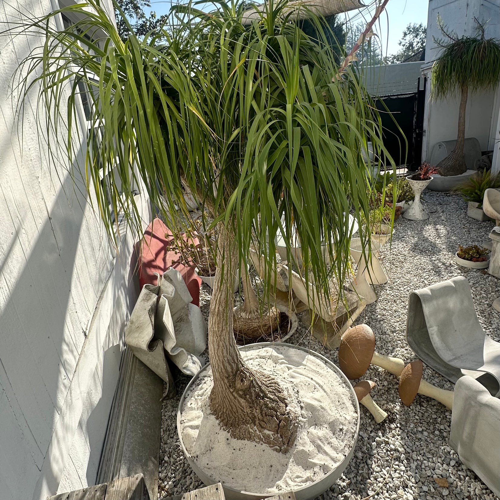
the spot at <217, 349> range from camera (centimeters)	209
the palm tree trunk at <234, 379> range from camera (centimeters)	212
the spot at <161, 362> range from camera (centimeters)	252
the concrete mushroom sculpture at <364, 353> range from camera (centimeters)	250
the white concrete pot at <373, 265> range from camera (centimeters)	344
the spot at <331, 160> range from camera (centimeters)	138
